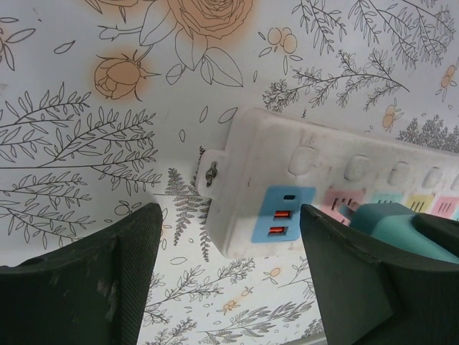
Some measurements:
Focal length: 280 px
After a 180-degree roll of the camera about its lens axis, is the teal plug pictured to the right or left of the socket?
left
Pushing the teal plug from its left side in the image, would it travel toward the edge or the middle of the photo?
the edge
